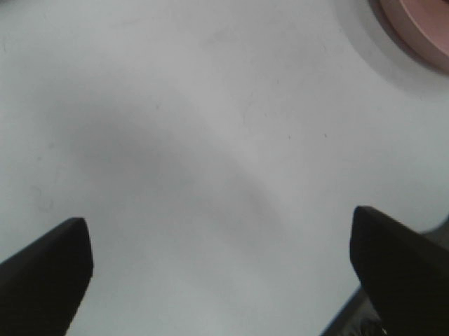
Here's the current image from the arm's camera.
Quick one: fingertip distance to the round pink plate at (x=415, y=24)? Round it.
29 centimetres.
